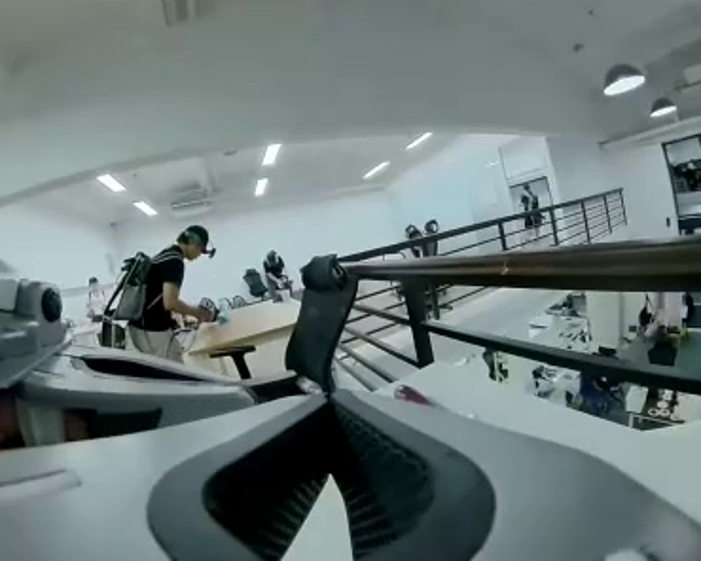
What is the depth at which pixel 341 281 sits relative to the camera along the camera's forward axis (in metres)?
1.36

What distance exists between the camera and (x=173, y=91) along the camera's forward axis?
5.915ft

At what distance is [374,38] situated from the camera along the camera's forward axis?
232.2 cm

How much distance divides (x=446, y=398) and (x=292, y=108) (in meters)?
2.53

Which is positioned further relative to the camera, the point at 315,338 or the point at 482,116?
the point at 482,116

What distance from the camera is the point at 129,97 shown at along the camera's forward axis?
1.67 meters

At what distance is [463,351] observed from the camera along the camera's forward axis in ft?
10.80

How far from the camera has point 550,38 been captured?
8.521 ft

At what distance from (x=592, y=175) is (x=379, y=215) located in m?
4.69

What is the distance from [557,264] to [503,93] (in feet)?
12.98

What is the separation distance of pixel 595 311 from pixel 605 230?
6.087 feet

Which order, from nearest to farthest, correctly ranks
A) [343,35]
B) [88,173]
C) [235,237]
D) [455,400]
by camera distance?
1. [455,400]
2. [88,173]
3. [343,35]
4. [235,237]

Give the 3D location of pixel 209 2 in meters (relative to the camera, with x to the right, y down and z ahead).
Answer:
(-1.205, -2.372, 1.646)

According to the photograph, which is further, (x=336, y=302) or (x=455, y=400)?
(x=336, y=302)

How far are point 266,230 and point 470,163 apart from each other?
4675 millimetres

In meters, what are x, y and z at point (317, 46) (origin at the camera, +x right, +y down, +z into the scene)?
(-0.294, -2.177, 2.162)

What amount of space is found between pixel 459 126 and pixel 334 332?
2.98 m

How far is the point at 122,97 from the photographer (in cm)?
164.0

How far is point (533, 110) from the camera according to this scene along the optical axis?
11.334 feet

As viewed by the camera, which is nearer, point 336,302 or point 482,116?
point 336,302

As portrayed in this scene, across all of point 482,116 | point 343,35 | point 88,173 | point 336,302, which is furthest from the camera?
point 482,116

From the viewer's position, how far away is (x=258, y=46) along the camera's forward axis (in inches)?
77.79

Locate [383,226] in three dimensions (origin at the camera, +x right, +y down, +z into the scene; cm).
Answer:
(77.9, -125.4, 655.6)
